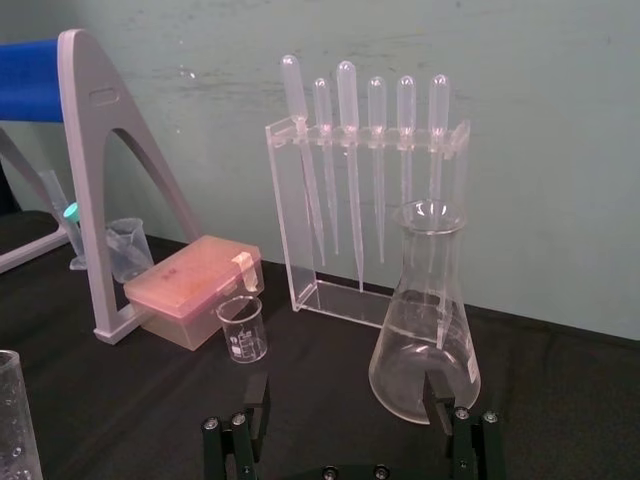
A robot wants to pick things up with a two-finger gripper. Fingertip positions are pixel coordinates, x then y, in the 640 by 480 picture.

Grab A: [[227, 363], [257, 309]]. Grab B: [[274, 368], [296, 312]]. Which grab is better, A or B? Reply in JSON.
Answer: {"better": "A", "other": "misses"}

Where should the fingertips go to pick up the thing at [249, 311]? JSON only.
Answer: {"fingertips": [[212, 344], [277, 324]]}

